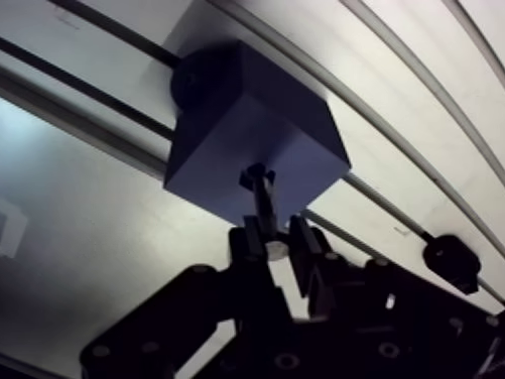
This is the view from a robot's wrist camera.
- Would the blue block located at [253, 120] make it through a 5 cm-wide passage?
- no
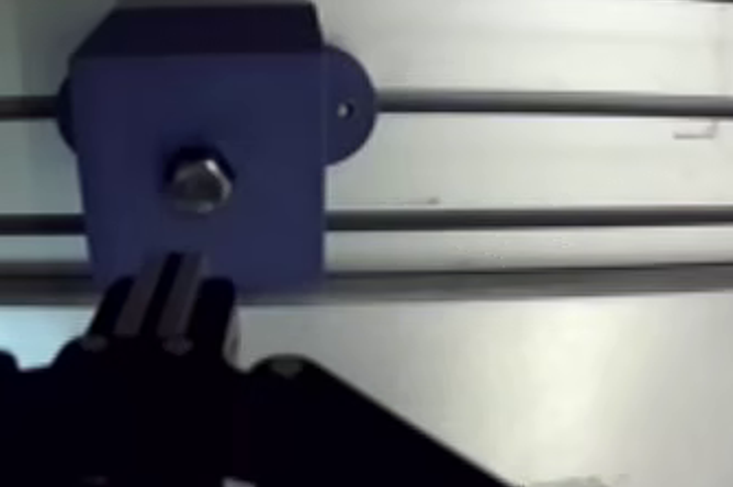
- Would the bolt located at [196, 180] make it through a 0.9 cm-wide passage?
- no
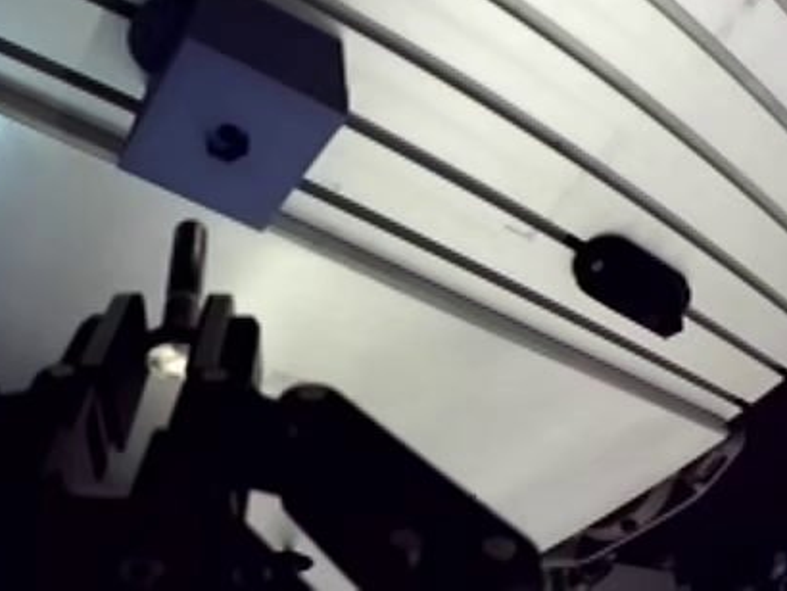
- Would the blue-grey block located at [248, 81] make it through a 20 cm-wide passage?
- yes
